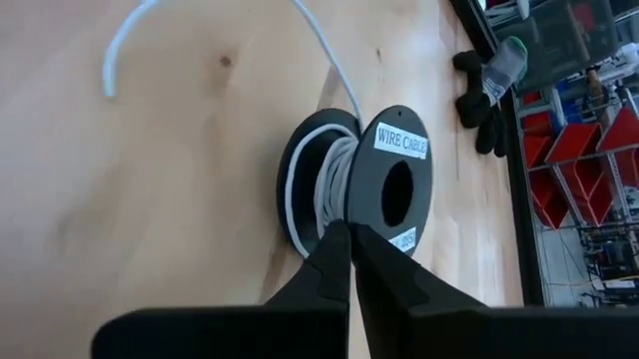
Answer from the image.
Measured from the camera, the farther of the point at (126, 24) and the point at (592, 265) is the point at (592, 265).
The extra depth of the point at (349, 108) over the point at (27, 285) is 4.6 inches.
Relative to the camera, the point at (372, 138) sits at a depth of 4.2 inches.
For the point at (49, 57) versus the point at (451, 238), closer to the camera is the point at (49, 57).
A string stretched from the point at (451, 238) to the point at (592, 265) would measure 168.5 inches.
